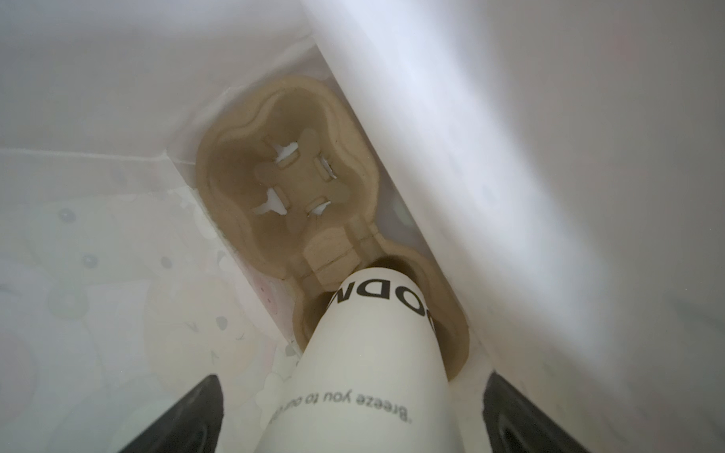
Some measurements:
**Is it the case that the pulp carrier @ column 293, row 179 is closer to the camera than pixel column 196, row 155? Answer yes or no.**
no

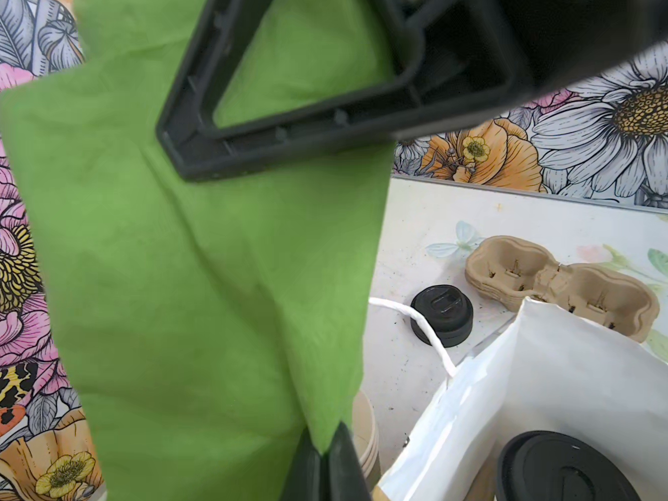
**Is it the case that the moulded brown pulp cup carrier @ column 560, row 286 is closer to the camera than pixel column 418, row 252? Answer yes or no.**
yes

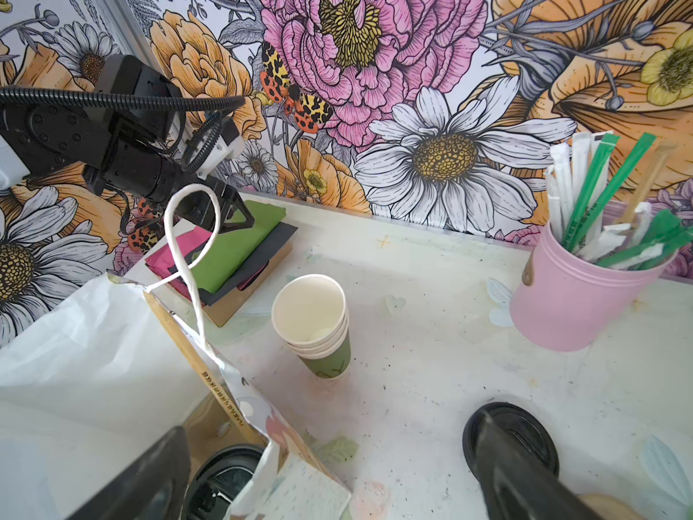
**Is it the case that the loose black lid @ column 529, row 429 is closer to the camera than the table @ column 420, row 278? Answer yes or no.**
yes

